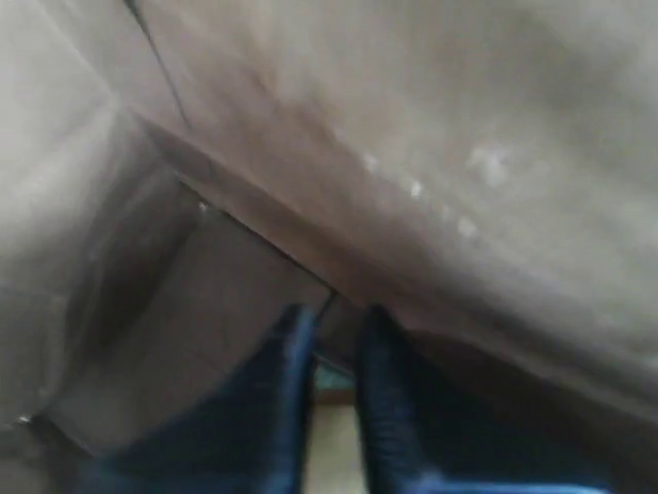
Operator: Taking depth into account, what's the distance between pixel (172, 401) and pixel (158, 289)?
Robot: ~2.4 inches
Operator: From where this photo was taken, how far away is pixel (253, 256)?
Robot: ~11.3 inches
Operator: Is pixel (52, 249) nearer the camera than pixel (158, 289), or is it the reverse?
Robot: Pixel (52, 249)
